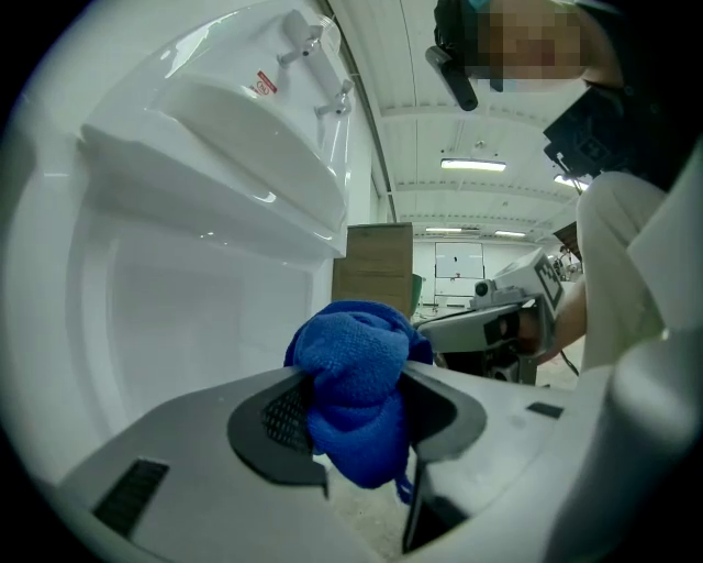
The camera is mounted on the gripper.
Operator: Checking: how far is the point at 288,372 from the bunched blue cloth at pixel 357,385? Report lengths in cm. Roughly is fine. Tell me briefly.
Robot: Estimated: 4 cm.
Operator: Does the camera see the point at 374,243 at a greater distance than the bunched blue cloth at pixel 357,385?
Robot: Yes.
Operator: Okay, the point at 355,368 versus the point at 448,349: which one's closer to the camera? Tell me briefly.
Robot: The closer one is the point at 355,368.
Operator: What is the depth value of the point at 355,230? Report lengths in cm. Roughly is fine. Tell me briefly.
Robot: Maybe 99 cm.
